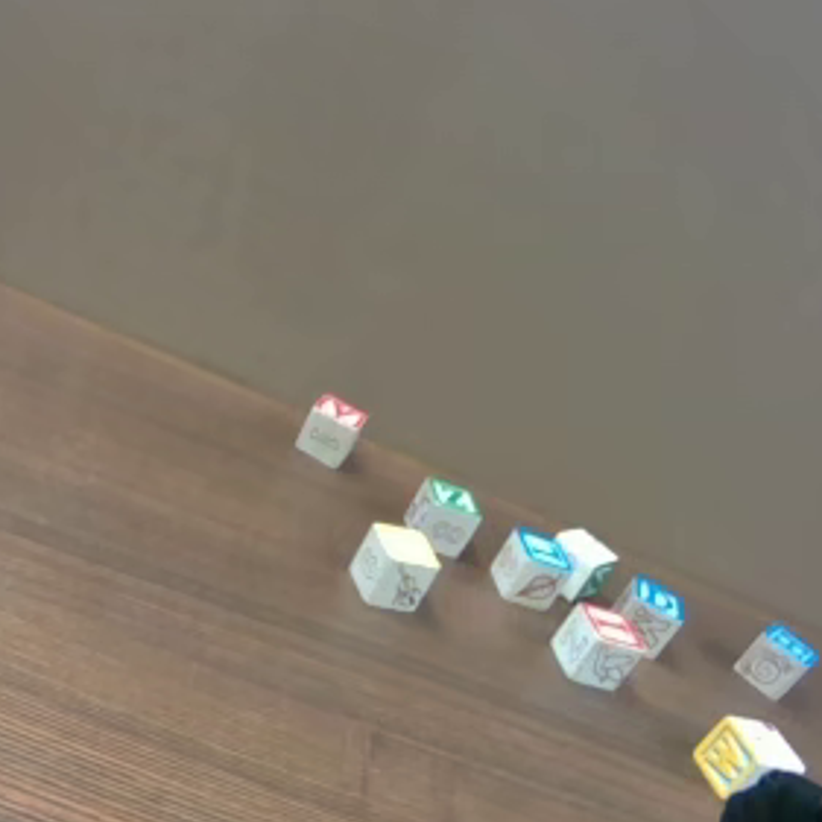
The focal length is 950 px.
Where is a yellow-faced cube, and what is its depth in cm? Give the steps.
Pixel: (744, 750)
Endpoints: (699, 765), (783, 740)
Size in pixels = √((783 - 699)² + (765 - 740)²) = 88 px
True size ≈ 4.0 cm
Distance = focal length × true size / size in pixels = 950 × 4.0 / 88 = 43.2 cm
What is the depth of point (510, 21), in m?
0.521
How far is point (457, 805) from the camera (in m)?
0.373
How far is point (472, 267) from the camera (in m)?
0.587
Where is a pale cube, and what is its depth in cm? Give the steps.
Pixel: (393, 563)
Endpoints: (376, 604), (413, 530)
Size in pixels = √((413 - 376)² + (604 - 530)²) = 83 px
True size ≈ 4.1 cm
Distance = focal length × true size / size in pixels = 950 × 4.1 / 83 = 46.9 cm
